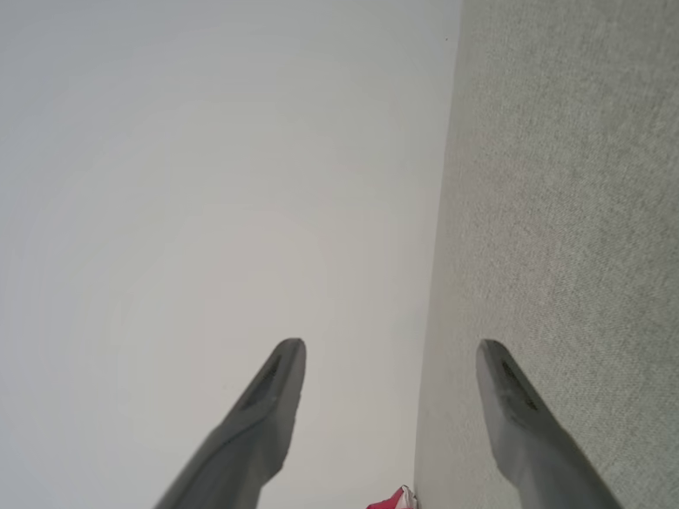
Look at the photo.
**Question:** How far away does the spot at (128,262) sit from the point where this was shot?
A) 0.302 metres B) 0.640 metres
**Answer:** B) 0.640 metres

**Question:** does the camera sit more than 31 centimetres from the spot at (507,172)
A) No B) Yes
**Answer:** A) No

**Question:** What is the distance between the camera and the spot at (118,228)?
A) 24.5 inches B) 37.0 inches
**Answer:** A) 24.5 inches

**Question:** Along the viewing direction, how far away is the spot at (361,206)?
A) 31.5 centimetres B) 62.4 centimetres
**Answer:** B) 62.4 centimetres

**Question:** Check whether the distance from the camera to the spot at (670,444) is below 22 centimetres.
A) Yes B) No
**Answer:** A) Yes

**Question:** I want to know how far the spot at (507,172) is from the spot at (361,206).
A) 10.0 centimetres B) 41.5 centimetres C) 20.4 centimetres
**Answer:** B) 41.5 centimetres

